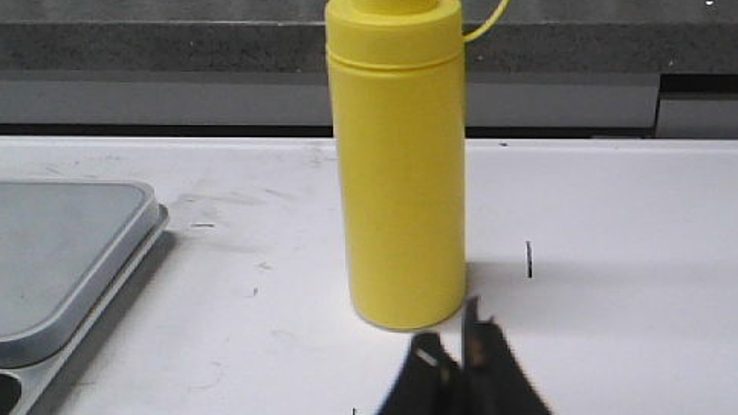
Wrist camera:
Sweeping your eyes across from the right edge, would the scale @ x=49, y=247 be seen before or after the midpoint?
after
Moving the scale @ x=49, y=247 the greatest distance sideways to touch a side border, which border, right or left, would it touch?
right
